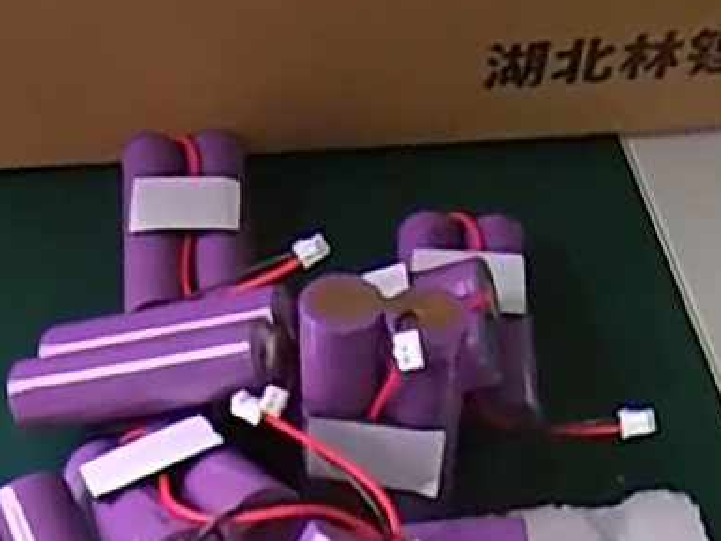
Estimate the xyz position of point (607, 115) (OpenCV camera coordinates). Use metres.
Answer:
(0.078, -0.049, 0.384)

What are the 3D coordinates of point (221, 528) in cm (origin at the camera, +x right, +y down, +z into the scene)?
(-2.7, 5.1, 23.9)

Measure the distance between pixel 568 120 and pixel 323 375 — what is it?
0.156 m

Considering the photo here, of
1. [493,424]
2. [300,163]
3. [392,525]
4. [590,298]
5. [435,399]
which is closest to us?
[392,525]

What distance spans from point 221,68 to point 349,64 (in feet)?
0.277

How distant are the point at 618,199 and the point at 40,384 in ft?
0.598

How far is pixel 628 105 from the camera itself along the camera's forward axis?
382 mm

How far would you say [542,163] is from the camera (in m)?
0.385

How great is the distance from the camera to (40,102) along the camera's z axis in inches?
17.32

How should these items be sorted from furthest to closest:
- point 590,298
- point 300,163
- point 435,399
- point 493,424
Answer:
point 300,163 → point 590,298 → point 493,424 → point 435,399

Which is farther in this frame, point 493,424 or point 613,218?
point 613,218

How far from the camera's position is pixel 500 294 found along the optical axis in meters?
0.318

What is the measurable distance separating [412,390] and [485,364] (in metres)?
0.031

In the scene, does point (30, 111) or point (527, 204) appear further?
point (30, 111)

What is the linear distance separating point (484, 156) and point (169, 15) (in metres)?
0.122

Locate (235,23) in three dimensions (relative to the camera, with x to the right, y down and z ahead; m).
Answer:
(-0.047, -0.093, 0.461)

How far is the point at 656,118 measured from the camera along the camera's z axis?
388 millimetres

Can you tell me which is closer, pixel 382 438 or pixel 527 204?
pixel 382 438

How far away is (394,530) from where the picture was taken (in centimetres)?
24.0

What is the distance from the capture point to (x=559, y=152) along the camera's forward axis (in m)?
0.390

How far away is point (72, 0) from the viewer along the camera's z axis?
1.223ft

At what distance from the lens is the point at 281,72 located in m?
0.519

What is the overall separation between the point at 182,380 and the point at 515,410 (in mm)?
84
